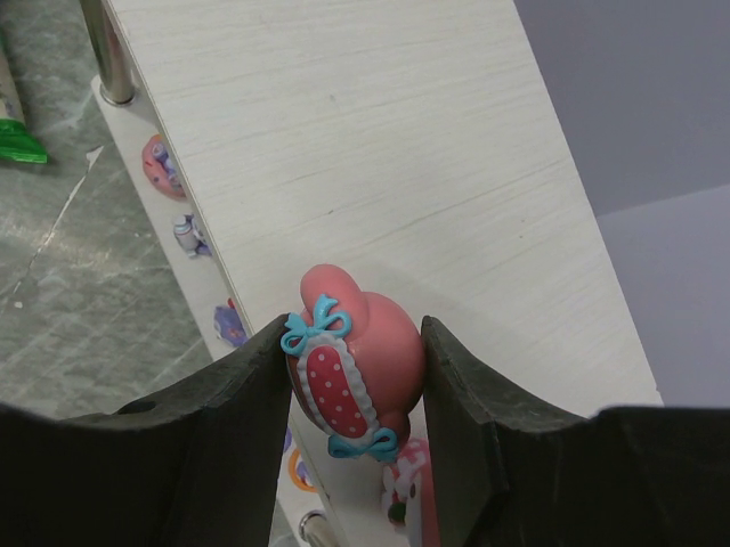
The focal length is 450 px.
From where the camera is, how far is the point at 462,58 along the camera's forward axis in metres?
0.226

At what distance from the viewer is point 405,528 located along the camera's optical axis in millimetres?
166

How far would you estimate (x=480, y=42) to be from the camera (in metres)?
0.232

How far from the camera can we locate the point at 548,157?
24.4 cm

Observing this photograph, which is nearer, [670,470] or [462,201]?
[670,470]

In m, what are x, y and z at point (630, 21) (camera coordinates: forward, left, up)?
(0.424, -0.245, 0.239)

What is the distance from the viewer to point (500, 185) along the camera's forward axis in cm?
22.8

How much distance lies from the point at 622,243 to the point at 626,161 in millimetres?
124

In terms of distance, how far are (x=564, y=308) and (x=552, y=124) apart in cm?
10.2

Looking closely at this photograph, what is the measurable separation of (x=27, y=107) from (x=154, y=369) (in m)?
0.289

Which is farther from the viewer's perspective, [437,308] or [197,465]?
[437,308]

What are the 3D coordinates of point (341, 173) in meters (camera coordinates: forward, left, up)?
(0.191, 0.014, 0.041)

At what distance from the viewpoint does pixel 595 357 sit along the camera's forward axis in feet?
0.799

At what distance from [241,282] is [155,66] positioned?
0.086 metres

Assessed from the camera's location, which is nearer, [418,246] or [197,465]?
[197,465]

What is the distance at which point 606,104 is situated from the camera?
1.731 feet

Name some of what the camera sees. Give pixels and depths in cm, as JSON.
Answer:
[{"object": "rounded pink toy", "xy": [356, 382], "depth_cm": 11.7}, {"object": "pale wooden shelf", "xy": [376, 148], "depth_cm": 20.0}]

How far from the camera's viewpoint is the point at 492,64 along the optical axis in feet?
0.769
